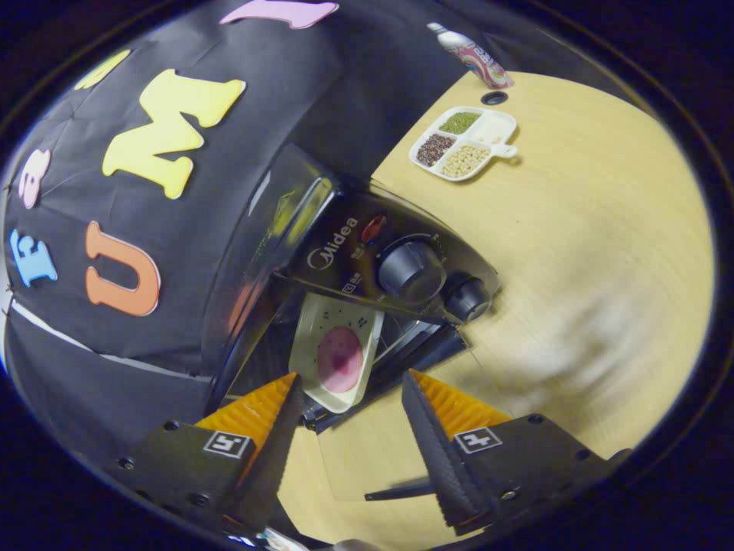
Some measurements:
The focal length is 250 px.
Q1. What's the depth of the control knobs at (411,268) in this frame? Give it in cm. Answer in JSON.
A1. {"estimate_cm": 12}

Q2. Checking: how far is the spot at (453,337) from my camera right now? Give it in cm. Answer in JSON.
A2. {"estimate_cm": 21}

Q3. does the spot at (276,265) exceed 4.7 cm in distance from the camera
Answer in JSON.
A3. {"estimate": true}

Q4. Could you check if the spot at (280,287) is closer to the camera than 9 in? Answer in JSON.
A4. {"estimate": true}

